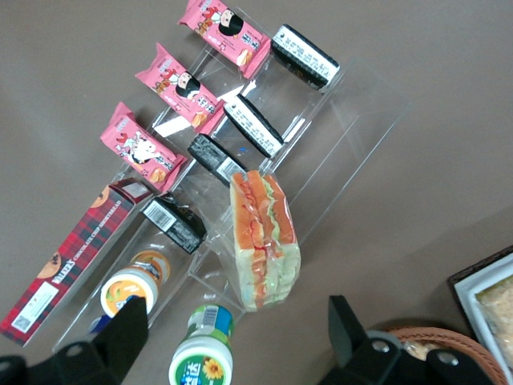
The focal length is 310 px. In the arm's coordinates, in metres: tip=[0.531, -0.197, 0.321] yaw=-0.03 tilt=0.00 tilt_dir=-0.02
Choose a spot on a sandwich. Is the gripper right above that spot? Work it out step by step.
Sandwich: at (268, 256)
Spot straight below the gripper: (246, 252)
Gap right in the picture ≈ 0.016 m
Gap up in the picture ≈ -0.004 m
Picture right, in the arm's axes = (cos(yaw), sin(yaw)) = (cos(-0.03), sin(-0.03)) = (1.000, -0.030)
Picture up, in the arm's axes = (-sin(yaw), cos(yaw)) = (0.030, 1.000)
Move = gap right · picture right + gap up · picture up = 0.016 · (1.000, -0.030) + (-0.004) · (0.030, 1.000) = (0.016, -0.004) m
Goal = tip + move = (0.531, -0.197) + (0.016, -0.004) = (0.547, -0.201) m
Length of the move = √(0.016² + (-0.004)²) = 0.016 m
Lined up (within 0.02 m)? 0.016 < 0.02, so yes
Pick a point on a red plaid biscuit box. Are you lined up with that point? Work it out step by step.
Red plaid biscuit box: at (118, 200)
Spot straight below the gripper: (246, 252)
Gap right in the picture ≈ -0.157 m
Gap up in the picture ≈ 0.021 m
Picture right, in the arm's axes = (cos(yaw), sin(yaw)) = (cos(-0.03), sin(-0.03)) = (1.000, -0.030)
Picture up, in the arm's axes = (-sin(yaw), cos(yaw)) = (0.030, 1.000)
Move = gap right · picture right + gap up · picture up = -0.157 · (1.000, -0.030) + 0.021 · (0.030, 1.000) = (-0.156, 0.026) m
Goal = tip + move = (0.531, -0.197) + (-0.156, 0.026) = (0.375, -0.171) m
Length of the move = √((-0.156)² + 0.026²) = 0.158 m
Lined up (within 0.02 m)? 0.158 ≥ 0.02, so no
